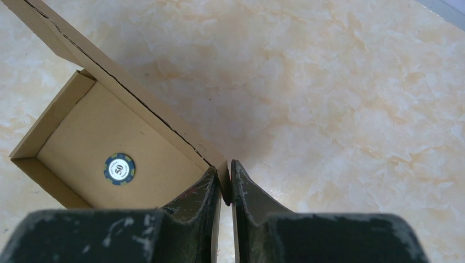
Checking: how far is the blue poker chip at pixel column 120, row 167 from the box at pixel column 103, row 119? Reply in plain English.
=> 6.3 centimeters or so.
Any idea how wide the blue poker chip is? Reply in plain English.
=> Close to 3.7 centimeters.
Guess how far the blue poker chip is from the lens. Reply in plain English.
=> The blue poker chip sits about 29.2 centimeters away.
Give me the depth of the box. Reply in plain English.
=> Estimated at 29.1 centimeters.
